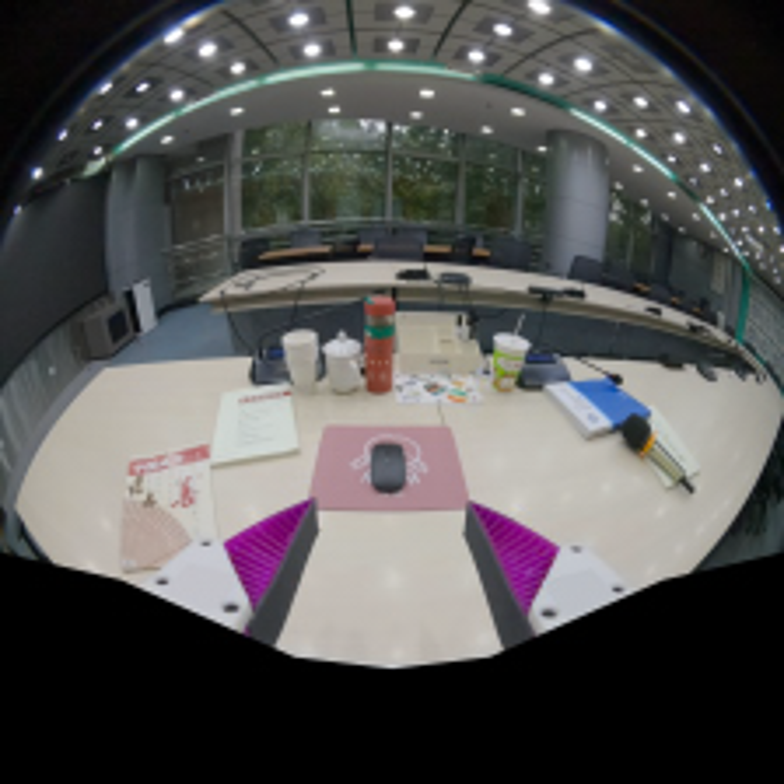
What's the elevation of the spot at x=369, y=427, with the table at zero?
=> Approx. 0.0 inches
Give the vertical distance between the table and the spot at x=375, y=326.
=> Approx. 6.6 inches
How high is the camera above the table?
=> Approx. 15.8 inches
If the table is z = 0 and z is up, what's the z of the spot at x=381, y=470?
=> Approx. 0.7 inches
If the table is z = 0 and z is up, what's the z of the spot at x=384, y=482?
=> Approx. 0.6 inches
